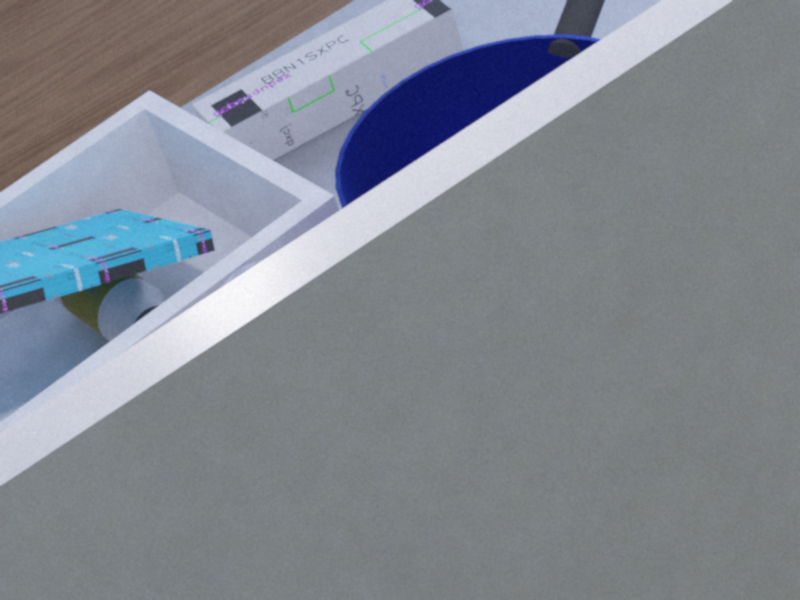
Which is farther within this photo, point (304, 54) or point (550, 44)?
point (304, 54)

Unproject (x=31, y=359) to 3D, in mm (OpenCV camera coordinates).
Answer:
(-233, 38, 1301)

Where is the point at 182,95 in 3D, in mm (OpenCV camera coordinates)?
(-313, -294, 2965)

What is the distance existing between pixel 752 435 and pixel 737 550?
0.055 m

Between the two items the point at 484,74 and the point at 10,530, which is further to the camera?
the point at 484,74

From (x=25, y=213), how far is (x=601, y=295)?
695 millimetres

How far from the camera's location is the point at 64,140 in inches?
116.31

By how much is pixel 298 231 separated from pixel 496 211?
57.6 centimetres

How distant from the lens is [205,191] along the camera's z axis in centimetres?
135.3

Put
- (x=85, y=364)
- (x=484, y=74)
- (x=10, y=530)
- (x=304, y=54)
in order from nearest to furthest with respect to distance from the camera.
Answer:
(x=10, y=530), (x=85, y=364), (x=484, y=74), (x=304, y=54)

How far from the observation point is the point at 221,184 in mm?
1323

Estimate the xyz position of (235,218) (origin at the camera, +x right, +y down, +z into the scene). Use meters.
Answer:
(-0.107, -0.053, 1.340)

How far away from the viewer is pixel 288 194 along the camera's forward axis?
124.4 centimetres

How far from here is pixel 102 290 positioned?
4.150 ft

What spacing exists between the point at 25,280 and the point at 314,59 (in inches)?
12.70

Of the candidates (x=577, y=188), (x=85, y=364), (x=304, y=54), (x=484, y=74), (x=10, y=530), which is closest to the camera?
(x=10, y=530)

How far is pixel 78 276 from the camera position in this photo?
46.24 inches

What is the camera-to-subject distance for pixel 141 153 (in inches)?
53.58

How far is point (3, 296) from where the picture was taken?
115.3cm

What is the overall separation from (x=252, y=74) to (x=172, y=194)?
0.100 m

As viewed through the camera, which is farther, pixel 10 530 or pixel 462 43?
pixel 462 43

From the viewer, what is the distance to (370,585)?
0.696m

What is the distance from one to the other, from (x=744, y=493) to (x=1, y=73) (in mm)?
2486
